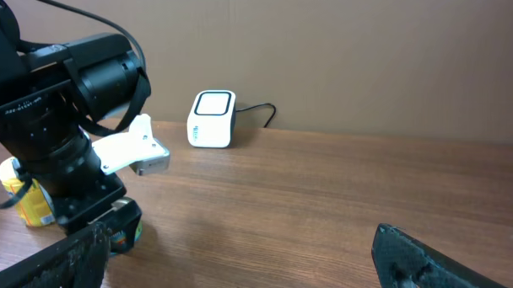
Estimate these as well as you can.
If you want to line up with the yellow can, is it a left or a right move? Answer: left
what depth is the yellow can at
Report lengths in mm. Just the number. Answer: 350
